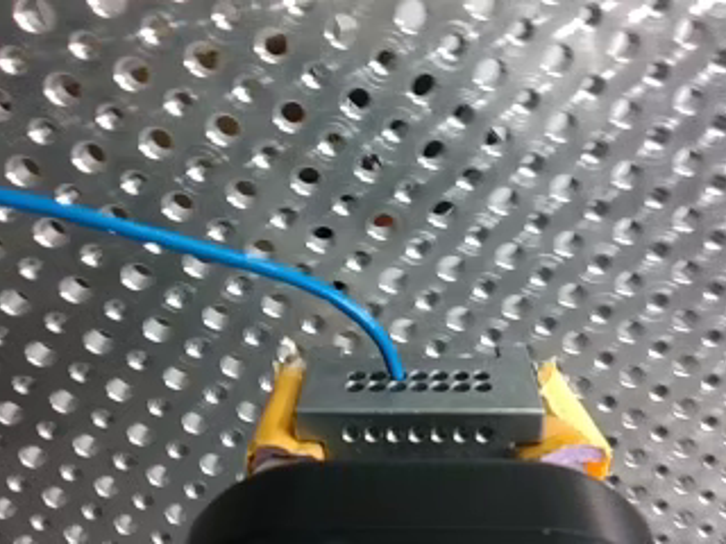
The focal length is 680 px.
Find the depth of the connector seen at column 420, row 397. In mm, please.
115 millimetres
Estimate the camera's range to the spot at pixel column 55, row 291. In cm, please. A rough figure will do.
23 centimetres
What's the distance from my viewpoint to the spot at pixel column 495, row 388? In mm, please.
116 millimetres
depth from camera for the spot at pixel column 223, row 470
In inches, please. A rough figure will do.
10 inches
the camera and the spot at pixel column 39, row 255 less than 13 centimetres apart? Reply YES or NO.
NO
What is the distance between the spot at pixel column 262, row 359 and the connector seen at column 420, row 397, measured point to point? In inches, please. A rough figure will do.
5 inches
